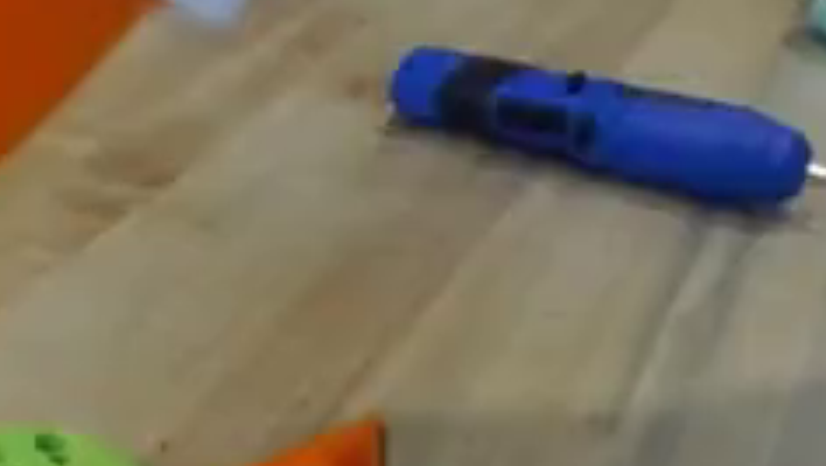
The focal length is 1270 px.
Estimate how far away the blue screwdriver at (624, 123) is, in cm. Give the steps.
Physical size ≈ 3.9 cm
Edges: (615, 172), (631, 90)
Size in pixels = √((631 − 615)² + (172 − 90)²) = 84 px
Distance from the camera = focal length × physical size / size in pixels = 1270 × 3.9 / 84 = 59.0 cm
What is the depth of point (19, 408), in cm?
43.6
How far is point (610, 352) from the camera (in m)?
0.51
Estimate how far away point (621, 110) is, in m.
0.60
